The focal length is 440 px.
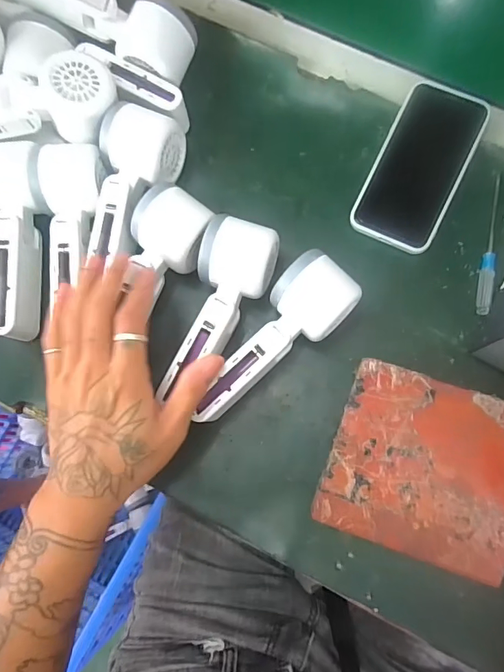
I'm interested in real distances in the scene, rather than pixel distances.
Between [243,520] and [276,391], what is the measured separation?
4.40 inches

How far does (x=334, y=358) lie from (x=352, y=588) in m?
0.19

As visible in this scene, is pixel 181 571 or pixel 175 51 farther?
pixel 181 571

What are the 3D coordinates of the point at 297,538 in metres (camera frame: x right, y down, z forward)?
(0.037, 0.167, 0.348)

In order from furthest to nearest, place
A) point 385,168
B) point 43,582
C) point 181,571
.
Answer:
1. point 181,571
2. point 385,168
3. point 43,582

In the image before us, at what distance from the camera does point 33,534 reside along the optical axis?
0.30m

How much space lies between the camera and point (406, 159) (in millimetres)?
397

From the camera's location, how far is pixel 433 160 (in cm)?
39.2

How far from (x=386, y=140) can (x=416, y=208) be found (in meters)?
0.07

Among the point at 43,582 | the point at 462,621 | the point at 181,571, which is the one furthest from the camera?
the point at 181,571

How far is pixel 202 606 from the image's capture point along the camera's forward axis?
1.530ft

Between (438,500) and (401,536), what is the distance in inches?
1.48

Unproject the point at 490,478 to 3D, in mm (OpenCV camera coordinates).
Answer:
(177, 106, 310)

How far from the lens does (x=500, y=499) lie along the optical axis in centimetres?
30.6

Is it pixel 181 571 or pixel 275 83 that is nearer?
pixel 275 83

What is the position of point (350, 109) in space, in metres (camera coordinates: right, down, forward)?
(0.092, -0.207, 0.426)

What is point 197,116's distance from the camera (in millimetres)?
436

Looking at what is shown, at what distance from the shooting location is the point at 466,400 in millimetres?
323

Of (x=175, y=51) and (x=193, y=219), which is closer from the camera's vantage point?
(x=193, y=219)

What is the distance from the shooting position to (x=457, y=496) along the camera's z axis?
309mm

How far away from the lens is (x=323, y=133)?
0.43 metres

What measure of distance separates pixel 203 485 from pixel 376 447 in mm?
147

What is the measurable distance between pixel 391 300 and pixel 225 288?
147 millimetres
